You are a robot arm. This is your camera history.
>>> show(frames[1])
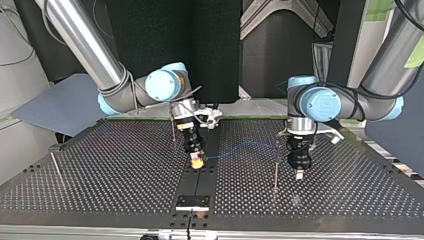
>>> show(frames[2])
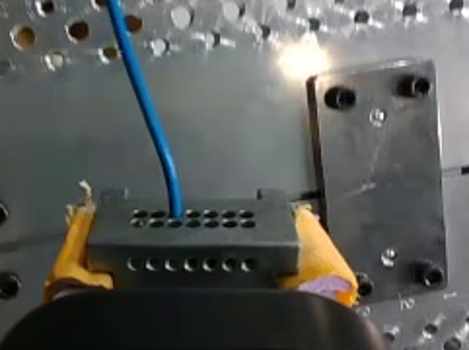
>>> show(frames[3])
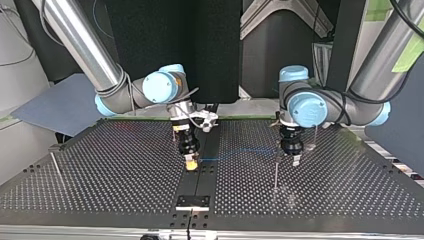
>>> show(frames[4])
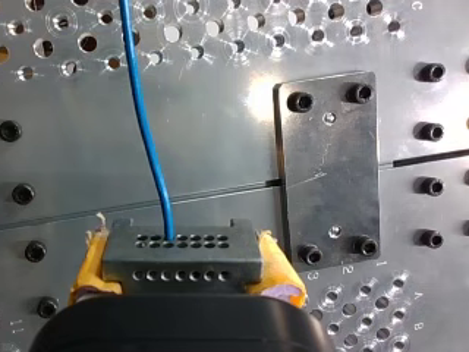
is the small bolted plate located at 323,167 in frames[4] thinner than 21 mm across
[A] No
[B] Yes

[A]

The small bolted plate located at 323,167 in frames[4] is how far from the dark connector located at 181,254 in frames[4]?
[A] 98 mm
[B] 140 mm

[B]

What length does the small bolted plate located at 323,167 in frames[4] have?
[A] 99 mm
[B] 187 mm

[A]

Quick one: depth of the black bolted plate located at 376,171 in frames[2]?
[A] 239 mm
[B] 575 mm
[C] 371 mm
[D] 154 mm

[A]

